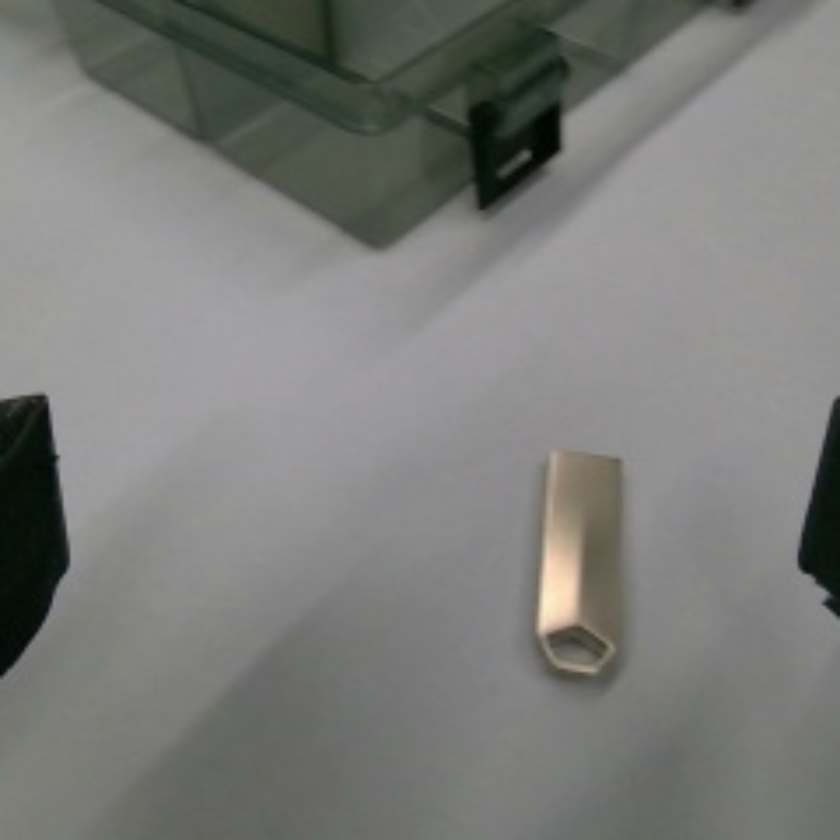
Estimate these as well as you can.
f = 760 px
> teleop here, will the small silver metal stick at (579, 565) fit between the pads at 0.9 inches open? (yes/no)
Yes.
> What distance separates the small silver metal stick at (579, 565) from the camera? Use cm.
12.0 centimetres.
